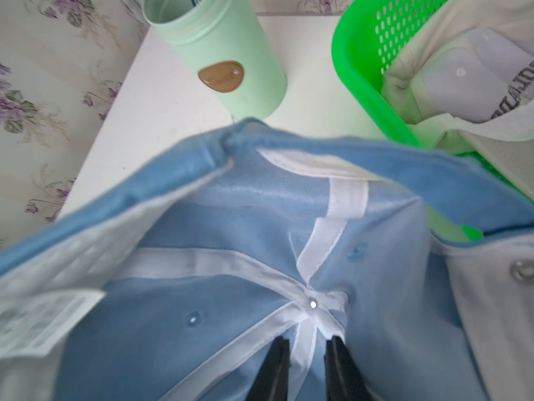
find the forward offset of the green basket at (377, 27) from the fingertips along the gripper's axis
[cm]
~25.2 centimeters
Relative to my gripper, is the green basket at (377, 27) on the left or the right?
right
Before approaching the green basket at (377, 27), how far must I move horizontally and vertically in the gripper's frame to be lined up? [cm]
right 7.8 centimeters and up 13.9 centimeters
